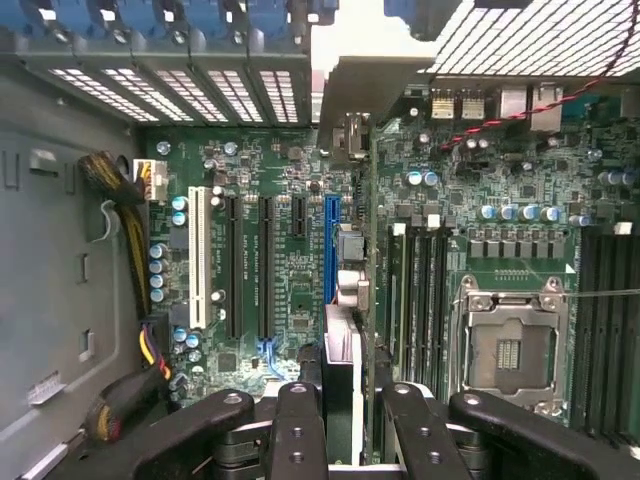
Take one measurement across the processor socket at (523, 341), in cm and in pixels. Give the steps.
Actual size ~ 6.6 cm
Edge pixels: (465, 340), (565, 342)
Size in pixels = sqrt((565 - 465)**2 + (342 - 340)**2) = 100 px
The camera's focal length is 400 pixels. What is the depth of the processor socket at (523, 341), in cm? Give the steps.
Depth = focal length * actual size / size in pixels = 400 * 6.6 / 100 = 26.4 cm
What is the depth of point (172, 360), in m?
0.250
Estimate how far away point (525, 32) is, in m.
0.158
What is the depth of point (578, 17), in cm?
14.4
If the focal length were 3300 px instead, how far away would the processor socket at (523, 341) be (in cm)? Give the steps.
Depth = focal length * actual size / size in pixels = 3300 * 6.6 / 100 = 217.8 cm
